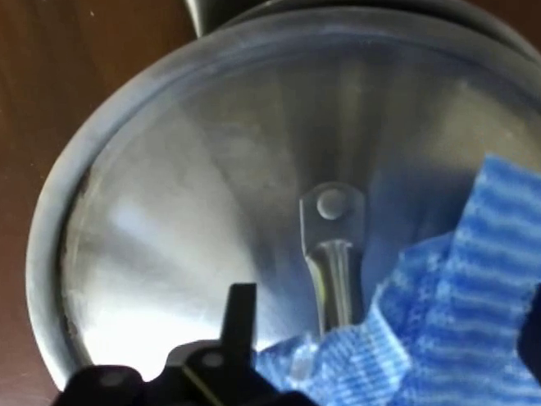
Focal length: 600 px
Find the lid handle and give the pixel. <335, 266>
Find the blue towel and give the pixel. <472, 330>
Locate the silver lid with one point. <210, 183>
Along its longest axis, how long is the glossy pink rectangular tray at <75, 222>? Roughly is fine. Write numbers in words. not in this picture
